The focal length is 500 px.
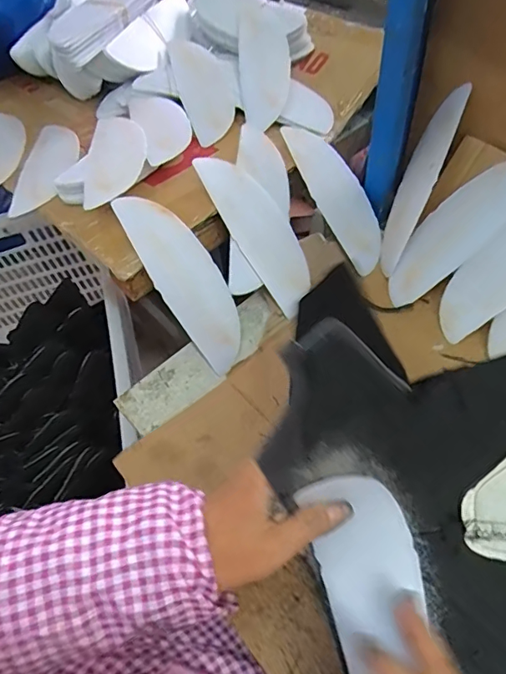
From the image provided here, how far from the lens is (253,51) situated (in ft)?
2.13

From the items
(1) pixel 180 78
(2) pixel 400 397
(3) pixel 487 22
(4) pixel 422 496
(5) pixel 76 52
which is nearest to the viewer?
(2) pixel 400 397

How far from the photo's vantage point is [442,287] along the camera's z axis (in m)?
0.51

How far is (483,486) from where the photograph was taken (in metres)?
0.33

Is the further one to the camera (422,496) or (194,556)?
(422,496)

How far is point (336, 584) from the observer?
34.6 centimetres

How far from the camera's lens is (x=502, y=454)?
1.070 feet

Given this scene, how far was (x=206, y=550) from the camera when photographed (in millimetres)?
295

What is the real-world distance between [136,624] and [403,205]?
464 millimetres

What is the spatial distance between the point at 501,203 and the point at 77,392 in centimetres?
58.5

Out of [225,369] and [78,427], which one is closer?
[225,369]

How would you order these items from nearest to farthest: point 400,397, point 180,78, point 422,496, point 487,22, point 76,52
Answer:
1. point 400,397
2. point 422,496
3. point 487,22
4. point 76,52
5. point 180,78

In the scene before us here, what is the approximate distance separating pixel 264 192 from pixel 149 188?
130 millimetres

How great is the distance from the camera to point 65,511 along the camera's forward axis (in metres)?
0.32

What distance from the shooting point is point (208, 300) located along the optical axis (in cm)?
51.2

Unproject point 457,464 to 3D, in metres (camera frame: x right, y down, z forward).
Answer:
(0.134, 0.083, 0.327)

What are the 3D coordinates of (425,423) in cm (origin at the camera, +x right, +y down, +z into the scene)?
(10.3, 5.2, 29.9)

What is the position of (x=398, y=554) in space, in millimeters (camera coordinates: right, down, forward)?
(99, 148, 341)

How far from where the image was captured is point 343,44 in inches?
26.48

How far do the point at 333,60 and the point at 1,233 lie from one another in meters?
0.59

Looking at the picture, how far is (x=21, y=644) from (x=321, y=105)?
0.66 meters

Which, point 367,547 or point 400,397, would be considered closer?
point 400,397

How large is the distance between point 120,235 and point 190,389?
17.5 cm
